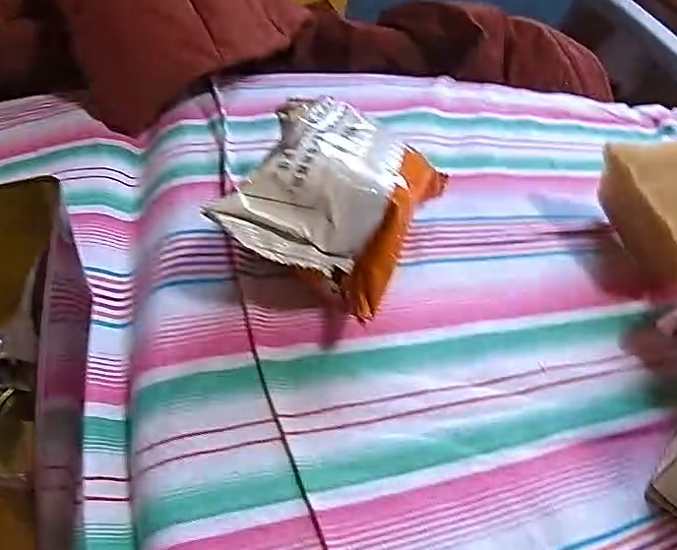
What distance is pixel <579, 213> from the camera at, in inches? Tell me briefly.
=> Roughly 13.4 inches.
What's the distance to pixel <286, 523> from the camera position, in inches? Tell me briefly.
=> Around 7.3 inches.
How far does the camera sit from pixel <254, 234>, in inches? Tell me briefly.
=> Its depth is about 9.0 inches.
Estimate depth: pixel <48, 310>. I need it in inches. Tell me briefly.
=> 6.9 inches, roughly.
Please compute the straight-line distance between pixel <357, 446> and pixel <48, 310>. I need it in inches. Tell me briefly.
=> Close to 4.6 inches.
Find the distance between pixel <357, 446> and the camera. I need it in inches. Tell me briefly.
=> About 8.3 inches.
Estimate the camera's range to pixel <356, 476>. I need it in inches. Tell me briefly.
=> It's 8.0 inches away.
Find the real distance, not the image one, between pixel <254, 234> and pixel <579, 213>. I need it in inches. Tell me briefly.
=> About 8.2 inches apart.
